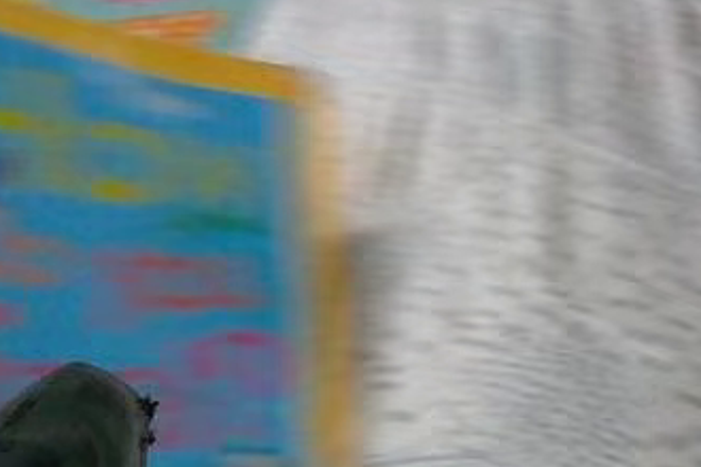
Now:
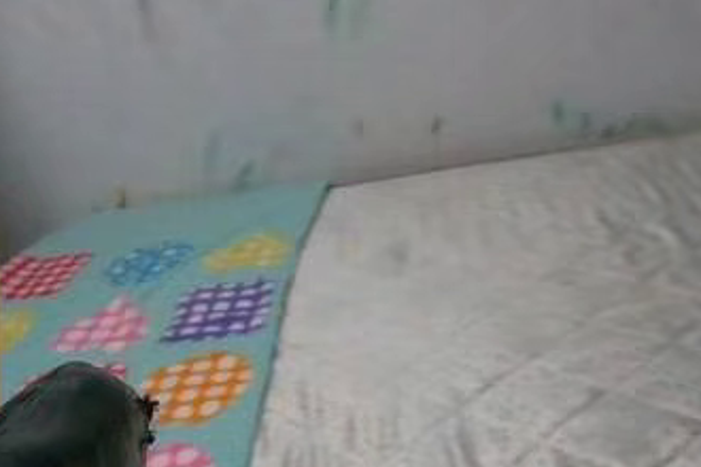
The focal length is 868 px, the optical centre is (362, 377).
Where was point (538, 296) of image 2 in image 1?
out of view
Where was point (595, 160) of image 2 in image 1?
out of view
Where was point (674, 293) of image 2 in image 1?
out of view
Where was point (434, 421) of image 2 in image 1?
out of view
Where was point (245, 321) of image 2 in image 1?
out of view
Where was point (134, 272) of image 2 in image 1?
out of view
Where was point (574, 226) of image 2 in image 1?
out of view
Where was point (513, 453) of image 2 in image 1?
out of view
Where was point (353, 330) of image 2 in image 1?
out of view
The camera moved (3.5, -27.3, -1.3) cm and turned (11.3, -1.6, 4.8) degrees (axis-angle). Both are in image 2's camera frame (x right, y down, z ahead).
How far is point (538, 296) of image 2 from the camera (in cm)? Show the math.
In image 1: out of view, so can't triangulate
Estimated depth: about 91.6 cm
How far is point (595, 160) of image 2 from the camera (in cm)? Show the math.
In image 1: out of view, so can't triangulate
Estimated depth: about 122.1 cm
